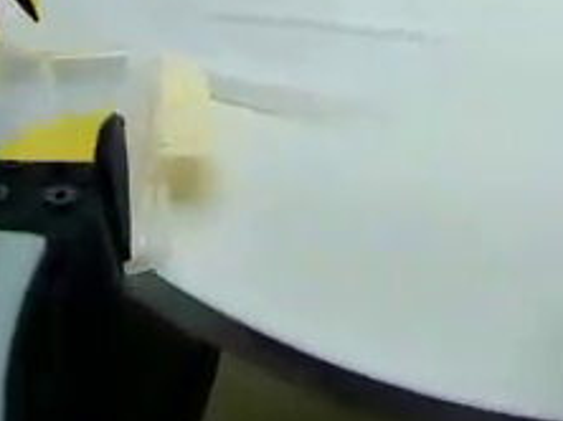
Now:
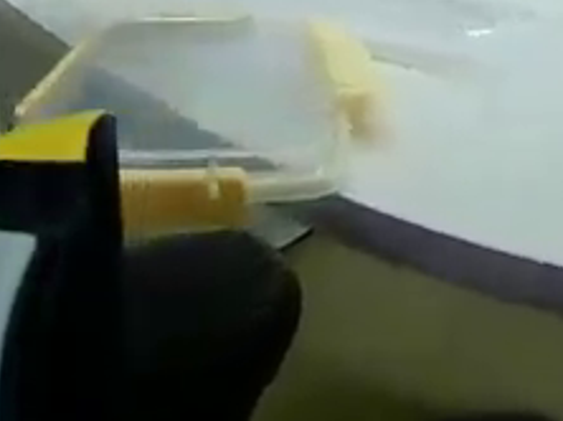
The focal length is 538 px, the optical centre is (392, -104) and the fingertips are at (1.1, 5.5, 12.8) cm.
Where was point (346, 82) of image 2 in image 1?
[168, 140]
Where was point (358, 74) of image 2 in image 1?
[189, 129]
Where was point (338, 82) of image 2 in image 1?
[161, 140]
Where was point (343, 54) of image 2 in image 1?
[177, 104]
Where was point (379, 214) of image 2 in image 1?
[189, 297]
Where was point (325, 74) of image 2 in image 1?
[152, 130]
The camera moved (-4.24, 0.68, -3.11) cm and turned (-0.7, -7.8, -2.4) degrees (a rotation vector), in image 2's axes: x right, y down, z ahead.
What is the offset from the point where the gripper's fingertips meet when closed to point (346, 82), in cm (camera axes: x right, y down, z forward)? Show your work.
In image 1: (168, 140)
Lens distortion: too large to triangulate
Depth by eye ~ 21.9 cm
Right of the camera ~ -2.0 cm
Down from the camera ~ 7.9 cm
Offset = (right, down, depth) - fingertips = (-2.0, 7.9, 21.9) - (1.1, 5.5, 12.8) = (-3.1, 2.4, 9.1) cm
Between the fingers? no
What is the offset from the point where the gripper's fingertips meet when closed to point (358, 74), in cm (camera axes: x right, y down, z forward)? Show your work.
In image 1: (189, 129)
Lens distortion: too large to triangulate
Depth by eye ~ 23.1 cm
Right of the camera ~ -1.5 cm
Down from the camera ~ 8.0 cm
Offset = (right, down, depth) - fingertips = (-1.5, 8.0, 23.1) - (1.1, 5.5, 12.8) = (-2.6, 2.5, 10.3) cm
Between the fingers? no
